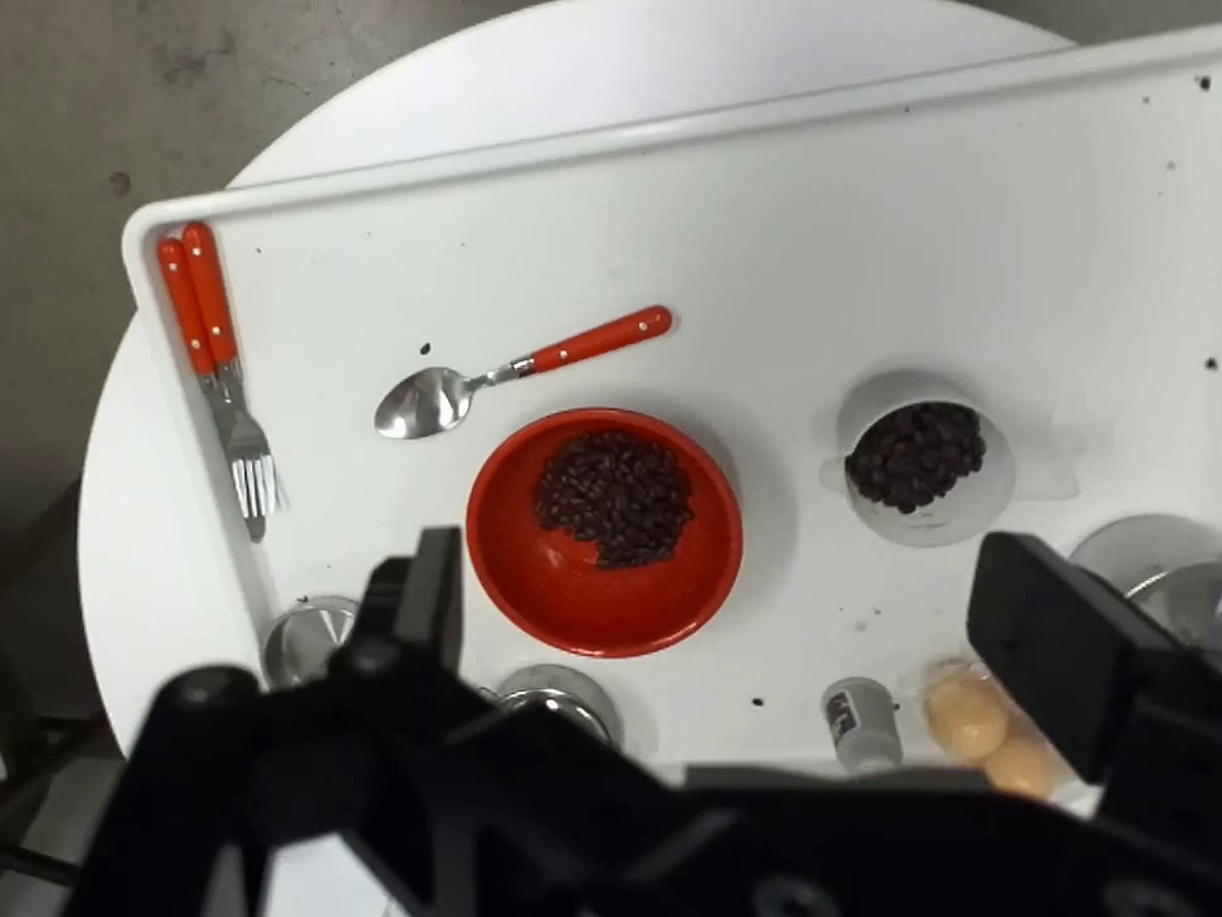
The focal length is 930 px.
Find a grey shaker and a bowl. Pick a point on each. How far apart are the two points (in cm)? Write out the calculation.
Grey shaker: at (862, 724), depth ≈ 60.0 cm
Bowl: at (601, 617), depth ≈ 63.1 cm
Gap in the image plane ≈ 17.7 cm
Depth gap = 63.1 - 60.0 = 3.1 cm
Distance = √(gap in the image plane² + depth gap²) = √(17.7² + 3.1²) = 18.0 cm
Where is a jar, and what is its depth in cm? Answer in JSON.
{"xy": [946, 515], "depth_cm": 57.1}
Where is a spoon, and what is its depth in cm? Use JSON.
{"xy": [429, 404], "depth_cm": 61.6}
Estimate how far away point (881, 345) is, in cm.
54.5
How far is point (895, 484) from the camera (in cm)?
51.4
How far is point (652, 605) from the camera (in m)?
0.618
